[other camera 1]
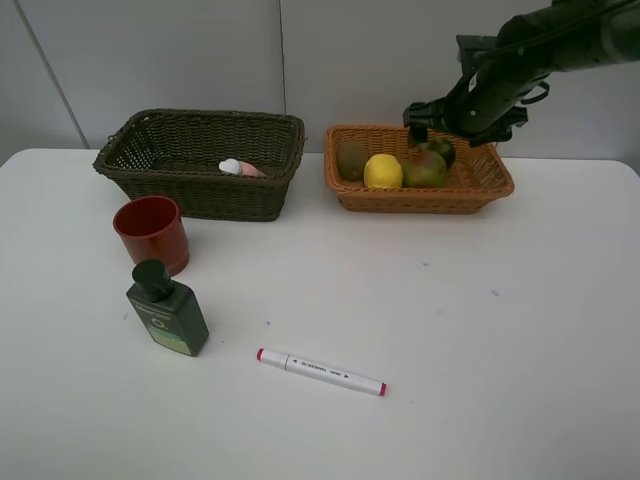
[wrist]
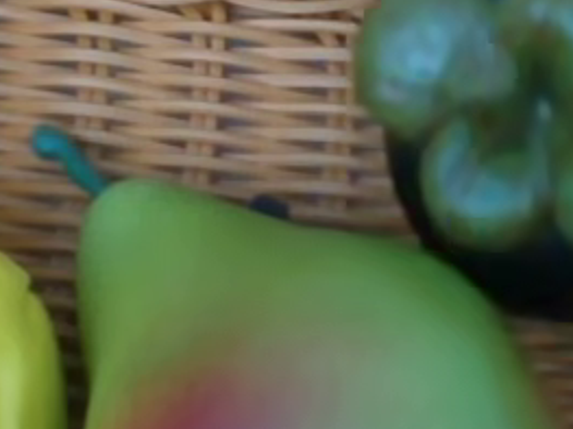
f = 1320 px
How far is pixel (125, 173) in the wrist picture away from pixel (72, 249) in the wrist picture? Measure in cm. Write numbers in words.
two centimetres

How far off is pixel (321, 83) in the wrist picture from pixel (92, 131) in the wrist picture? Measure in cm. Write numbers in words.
five centimetres

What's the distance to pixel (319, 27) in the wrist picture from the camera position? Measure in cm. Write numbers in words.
twenty-seven centimetres

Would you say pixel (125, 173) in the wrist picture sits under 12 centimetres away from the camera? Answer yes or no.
no

